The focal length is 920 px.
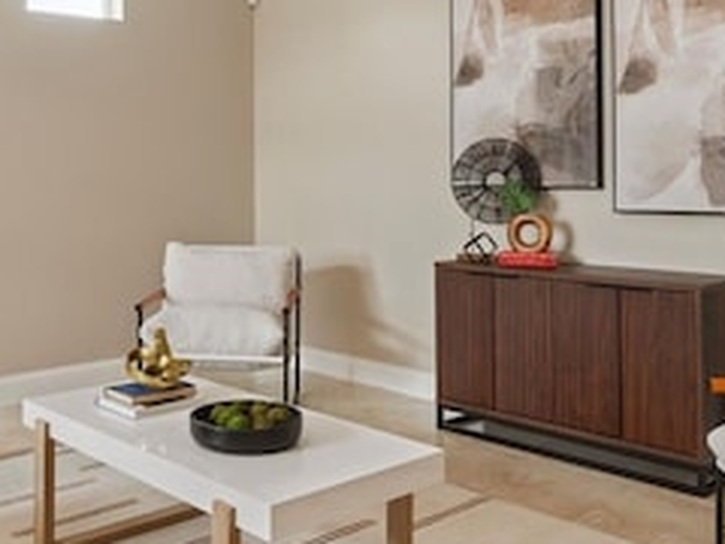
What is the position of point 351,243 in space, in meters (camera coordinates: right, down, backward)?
(-0.07, -0.18, -5.12)

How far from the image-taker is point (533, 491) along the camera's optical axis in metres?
3.55

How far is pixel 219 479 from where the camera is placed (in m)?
2.28

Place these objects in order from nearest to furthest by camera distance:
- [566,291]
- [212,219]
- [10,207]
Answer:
[566,291] → [10,207] → [212,219]

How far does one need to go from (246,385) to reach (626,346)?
84.5 inches

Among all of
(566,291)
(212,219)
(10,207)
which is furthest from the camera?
(212,219)

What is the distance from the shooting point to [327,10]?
5108mm

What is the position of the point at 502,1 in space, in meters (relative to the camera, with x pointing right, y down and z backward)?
(0.65, -1.29, -4.28)

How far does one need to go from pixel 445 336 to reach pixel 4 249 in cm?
223

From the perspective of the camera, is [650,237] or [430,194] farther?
[430,194]

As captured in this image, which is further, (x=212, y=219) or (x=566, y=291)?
(x=212, y=219)

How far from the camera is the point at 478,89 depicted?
4430 millimetres

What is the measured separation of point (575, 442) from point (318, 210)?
1.96 meters

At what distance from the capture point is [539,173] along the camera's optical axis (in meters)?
4.24

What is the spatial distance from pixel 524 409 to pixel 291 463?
1.79 m

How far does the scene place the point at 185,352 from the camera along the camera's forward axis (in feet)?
14.1

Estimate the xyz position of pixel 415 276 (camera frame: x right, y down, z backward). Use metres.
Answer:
(0.26, 0.00, -4.83)

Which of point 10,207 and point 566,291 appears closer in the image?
point 566,291

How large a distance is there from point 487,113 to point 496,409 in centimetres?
138

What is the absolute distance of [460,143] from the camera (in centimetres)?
453

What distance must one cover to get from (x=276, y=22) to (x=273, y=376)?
2089 mm

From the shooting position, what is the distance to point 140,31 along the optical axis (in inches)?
196

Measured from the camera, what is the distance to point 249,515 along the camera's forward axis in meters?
2.18
